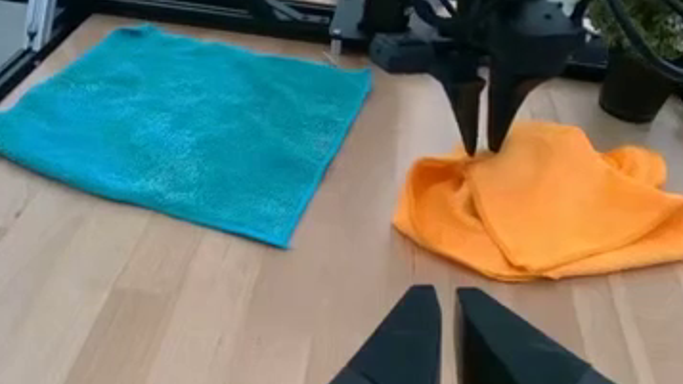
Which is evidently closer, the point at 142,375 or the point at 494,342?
the point at 494,342

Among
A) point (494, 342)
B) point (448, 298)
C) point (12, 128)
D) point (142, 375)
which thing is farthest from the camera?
point (12, 128)

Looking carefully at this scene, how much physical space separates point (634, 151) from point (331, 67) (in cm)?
32.5

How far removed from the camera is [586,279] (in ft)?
1.56

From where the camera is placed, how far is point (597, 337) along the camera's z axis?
429mm

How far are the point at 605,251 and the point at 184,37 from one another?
0.51 m

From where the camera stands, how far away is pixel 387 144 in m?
0.60

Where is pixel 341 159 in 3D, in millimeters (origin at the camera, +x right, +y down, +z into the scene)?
(1, -29, 575)

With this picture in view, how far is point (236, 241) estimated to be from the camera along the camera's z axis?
47.9 centimetres

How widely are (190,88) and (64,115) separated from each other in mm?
121

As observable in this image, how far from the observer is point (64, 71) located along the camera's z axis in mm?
646

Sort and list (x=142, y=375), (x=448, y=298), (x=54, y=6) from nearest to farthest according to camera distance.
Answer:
(x=142, y=375), (x=448, y=298), (x=54, y=6)

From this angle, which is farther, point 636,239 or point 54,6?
point 54,6

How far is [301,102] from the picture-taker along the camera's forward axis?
0.64 metres

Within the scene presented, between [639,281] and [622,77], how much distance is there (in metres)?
0.26

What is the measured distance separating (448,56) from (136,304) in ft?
0.93

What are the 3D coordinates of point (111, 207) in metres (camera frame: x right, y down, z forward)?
(-0.180, 0.013, 0.500)

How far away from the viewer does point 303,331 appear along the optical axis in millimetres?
417

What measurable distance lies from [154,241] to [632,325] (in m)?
0.36

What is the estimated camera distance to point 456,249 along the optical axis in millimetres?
479

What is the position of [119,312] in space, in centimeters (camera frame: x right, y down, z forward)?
(-14.7, 8.0, 41.8)

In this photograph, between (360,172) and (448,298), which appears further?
(360,172)

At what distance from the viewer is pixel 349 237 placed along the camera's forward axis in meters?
0.49
